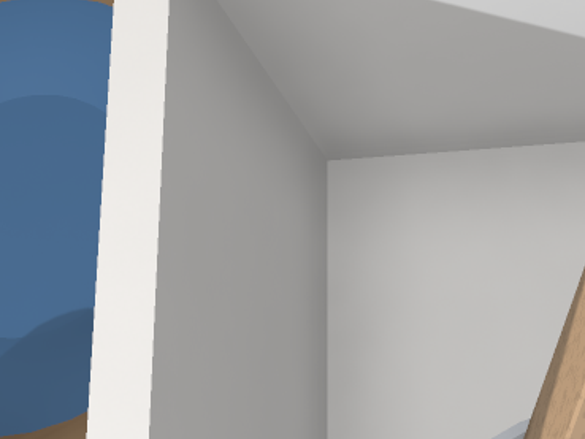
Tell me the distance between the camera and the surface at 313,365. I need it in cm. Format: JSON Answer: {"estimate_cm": 39.7}
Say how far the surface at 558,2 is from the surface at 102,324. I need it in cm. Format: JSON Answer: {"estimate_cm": 15.1}
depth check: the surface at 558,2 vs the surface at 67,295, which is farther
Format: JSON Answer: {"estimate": "surface at 67,295"}
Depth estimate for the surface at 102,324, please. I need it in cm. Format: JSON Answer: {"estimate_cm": 26.1}
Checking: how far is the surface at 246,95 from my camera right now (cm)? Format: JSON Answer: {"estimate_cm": 33.9}
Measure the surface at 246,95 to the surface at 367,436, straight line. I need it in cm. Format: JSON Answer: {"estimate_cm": 13.7}
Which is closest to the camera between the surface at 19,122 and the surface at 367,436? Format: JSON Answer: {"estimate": "surface at 367,436"}
